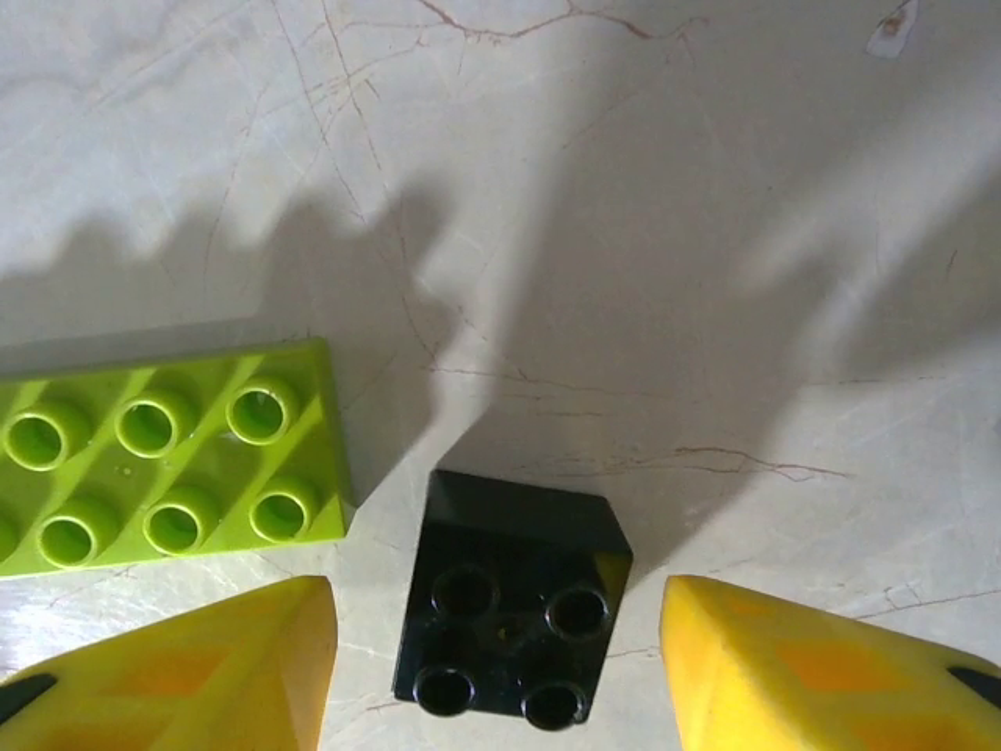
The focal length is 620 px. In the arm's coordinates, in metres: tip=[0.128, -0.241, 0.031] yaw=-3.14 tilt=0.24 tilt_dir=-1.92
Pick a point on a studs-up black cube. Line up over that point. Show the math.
Studs-up black cube: at (515, 598)
Where the gripper would land: (496, 609)
Gap right in the picture ~ 0.003 m
Gap up in the picture ~ 0.004 m
Picture right, in the arm's axes = (cos(yaw), sin(yaw)) = (cos(-3.14), sin(-3.14)) = (-1.000, -0.002)
Picture up, in the arm's axes = (-sin(yaw), cos(yaw)) = (0.002, -1.000)
Move = gap right * picture right + gap up * picture up = 0.003 * (-1.000, -0.002) + 0.004 * (0.002, -1.000) = (-0.003, -0.004) m
New position = tip + move = (0.128, -0.241) + (-0.003, -0.004) = (0.125, -0.245) m
Length of the move = sqrt((-0.003)**2 + (-0.004)**2) = 0.005 m
Lined up already (within 0.02 m)? 0.005 < 0.02, so yes
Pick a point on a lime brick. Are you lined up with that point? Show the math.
Lime brick: at (165, 457)
Where the gripper would land: (496, 609)
Gap right in the picture ~ -0.049 m
Gap up in the picture ~ 0.023 m
Picture right, in the arm's axes = (cos(yaw), sin(yaw)) = (cos(-3.14), sin(-3.14)) = (-1.000, -0.002)
Picture up, in the arm's axes = (-sin(yaw), cos(yaw)) = (0.002, -1.000)
Move = gap right * picture right + gap up * picture up = -0.049 * (-1.000, -0.002) + 0.023 * (0.002, -1.000) = (0.049, -0.023) m
New position = tip + move = (0.128, -0.241) + (0.049, -0.023) = (0.177, -0.264) m
Length of the move = sqrt(0.049**2 + (-0.023)**2) = 0.054 m
Lined up (within 0.02 m)? 0.054 >= 0.02, so no
